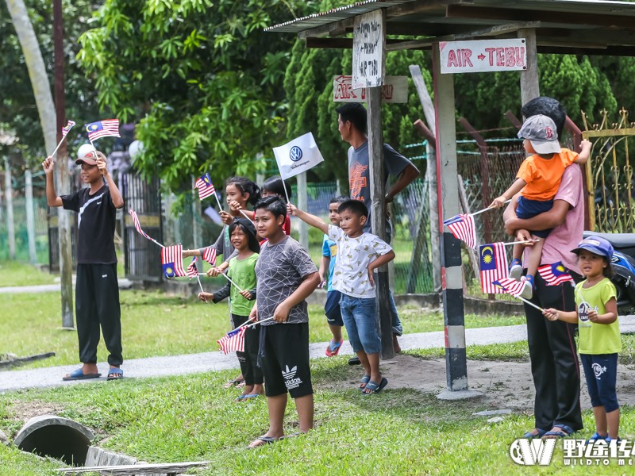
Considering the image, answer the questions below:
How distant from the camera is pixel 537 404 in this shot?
37.5 feet

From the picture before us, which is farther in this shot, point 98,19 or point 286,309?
point 98,19

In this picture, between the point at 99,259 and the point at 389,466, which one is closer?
the point at 389,466

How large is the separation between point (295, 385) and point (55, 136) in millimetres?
15608

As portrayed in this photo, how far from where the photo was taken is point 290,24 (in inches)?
626

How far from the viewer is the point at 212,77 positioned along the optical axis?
32589mm

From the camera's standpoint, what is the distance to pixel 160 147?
1246 inches

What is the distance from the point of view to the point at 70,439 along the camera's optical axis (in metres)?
15.9

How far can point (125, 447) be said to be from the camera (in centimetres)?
1470

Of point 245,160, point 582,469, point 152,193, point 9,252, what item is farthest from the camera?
point 9,252

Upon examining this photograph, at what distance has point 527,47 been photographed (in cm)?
1364

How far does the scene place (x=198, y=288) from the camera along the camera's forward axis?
33.9 m

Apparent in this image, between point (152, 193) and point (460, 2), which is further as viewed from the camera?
point (152, 193)

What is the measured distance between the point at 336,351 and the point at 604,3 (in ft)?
18.0

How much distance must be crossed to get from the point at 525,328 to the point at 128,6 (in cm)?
1306

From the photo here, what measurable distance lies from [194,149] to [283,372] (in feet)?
57.4

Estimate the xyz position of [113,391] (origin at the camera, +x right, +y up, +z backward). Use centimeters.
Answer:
(-168, -126, -1697)

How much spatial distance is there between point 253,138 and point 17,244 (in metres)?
25.6

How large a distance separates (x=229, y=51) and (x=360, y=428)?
18559mm

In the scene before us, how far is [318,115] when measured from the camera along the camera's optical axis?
28.9 meters

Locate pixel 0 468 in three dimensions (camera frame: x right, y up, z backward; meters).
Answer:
(-2.01, -1.46, -13.10)

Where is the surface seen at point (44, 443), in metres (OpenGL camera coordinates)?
(-2.12, -1.60, -16.06)

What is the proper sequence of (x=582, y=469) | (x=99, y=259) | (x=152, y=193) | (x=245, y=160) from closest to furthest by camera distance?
(x=582, y=469) → (x=99, y=259) → (x=245, y=160) → (x=152, y=193)
